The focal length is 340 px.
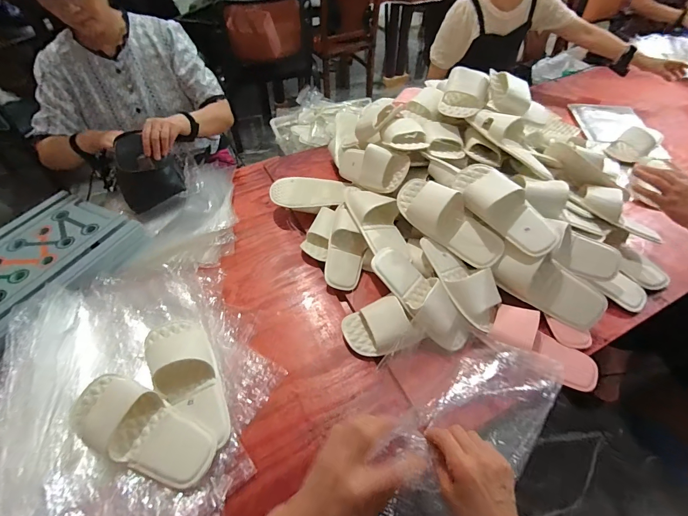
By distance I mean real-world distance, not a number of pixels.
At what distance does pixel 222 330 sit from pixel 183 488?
0.264 meters

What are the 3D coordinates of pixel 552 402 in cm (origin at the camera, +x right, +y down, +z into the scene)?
(27.7, 19.2, 45.2)

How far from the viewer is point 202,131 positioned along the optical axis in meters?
0.957

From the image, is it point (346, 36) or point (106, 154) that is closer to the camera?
point (106, 154)

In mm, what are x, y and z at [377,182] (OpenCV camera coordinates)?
(79, -175, 784)

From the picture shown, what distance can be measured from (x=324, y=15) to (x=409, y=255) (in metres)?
1.557

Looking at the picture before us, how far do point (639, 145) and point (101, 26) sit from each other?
147.7 cm

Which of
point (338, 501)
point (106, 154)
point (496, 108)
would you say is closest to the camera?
point (338, 501)

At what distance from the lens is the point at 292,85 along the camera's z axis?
6.780 feet

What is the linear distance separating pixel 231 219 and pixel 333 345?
392 millimetres

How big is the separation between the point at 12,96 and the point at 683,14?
2.764 meters

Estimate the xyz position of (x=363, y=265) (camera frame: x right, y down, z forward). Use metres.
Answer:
(0.045, 0.016, 0.764)

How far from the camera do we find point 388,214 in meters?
0.778

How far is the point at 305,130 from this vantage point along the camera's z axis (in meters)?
1.221

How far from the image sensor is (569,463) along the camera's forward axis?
916 millimetres

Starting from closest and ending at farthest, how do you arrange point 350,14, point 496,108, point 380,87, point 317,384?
1. point 317,384
2. point 496,108
3. point 350,14
4. point 380,87

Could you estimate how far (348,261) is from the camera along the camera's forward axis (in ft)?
2.483

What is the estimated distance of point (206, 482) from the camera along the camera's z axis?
500 millimetres

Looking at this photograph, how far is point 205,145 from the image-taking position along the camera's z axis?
117.7cm

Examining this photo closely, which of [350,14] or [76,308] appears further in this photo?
[350,14]

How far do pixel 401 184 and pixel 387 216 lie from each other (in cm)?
7.8

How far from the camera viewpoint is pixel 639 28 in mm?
1444

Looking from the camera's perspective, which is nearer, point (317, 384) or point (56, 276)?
point (317, 384)
